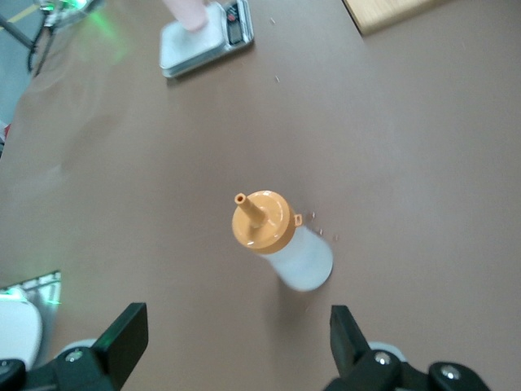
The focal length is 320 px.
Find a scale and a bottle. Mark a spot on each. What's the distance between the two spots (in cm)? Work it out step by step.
Scale: pixel (226, 32), depth ≈ 63.2 cm
Bottle: pixel (266, 226), depth ≈ 26.2 cm
Gap in the image plane ≈ 36.3 cm
Depth gap = 63.2 - 26.2 = 37.0 cm
Straight-line distance = sqrt(gap in the image plane^2 + depth gap^2) = sqrt(36.3^2 + 37.0^2) = 51.8 cm
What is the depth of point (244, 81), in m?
0.59
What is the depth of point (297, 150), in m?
0.48
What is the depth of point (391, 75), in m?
0.47
